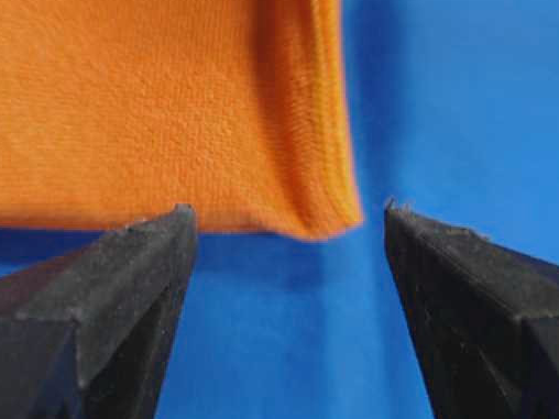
- Tell me how far into the scene the surface at (x=511, y=88) sits, measured from the camera.
A) 52.0 centimeters
B) 27.1 centimeters
- B
- How far into the scene is the surface at (x=123, y=152), counting from the camera?
A) 24.8 centimeters
B) 7.5 centimeters
C) 11.2 centimeters
D) 16.7 centimeters
- A
- depth from camera for the surface at (x=418, y=29)
A) 27.1 centimeters
B) 46.8 centimeters
- A
